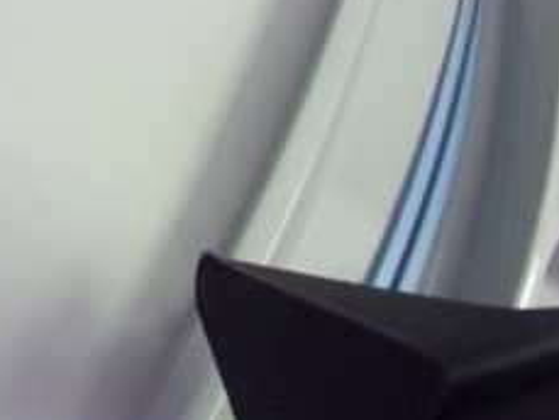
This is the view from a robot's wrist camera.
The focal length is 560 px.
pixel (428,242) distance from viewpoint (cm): 19.3
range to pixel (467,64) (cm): 22.2
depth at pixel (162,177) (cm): 18.1
